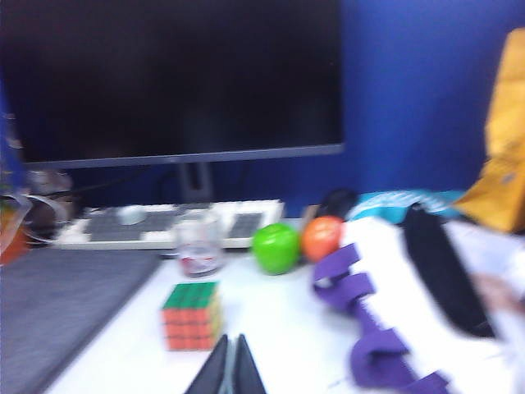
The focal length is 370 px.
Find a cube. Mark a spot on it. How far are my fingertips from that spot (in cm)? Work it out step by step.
Where the fingertips would meet: pixel (232, 341), depth ≈ 9.6 cm
Cube: pixel (192, 315), depth ≈ 43.1 cm
Ahead = object depth - fingertip depth = 43.1 - 9.6 = 33.5 cm
Right of the fingertips ≈ -7.7 cm
Down from the fingertips ≈ 10.1 cm
Total distance = sqrt(ahead^2 + right^2 + down^2) = sqrt(33.5^2 + (-7.7)^2 + 10.1^2) = 35.8 cm
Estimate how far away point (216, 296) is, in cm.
47.1
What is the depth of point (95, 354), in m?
0.457
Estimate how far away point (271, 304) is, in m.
0.529
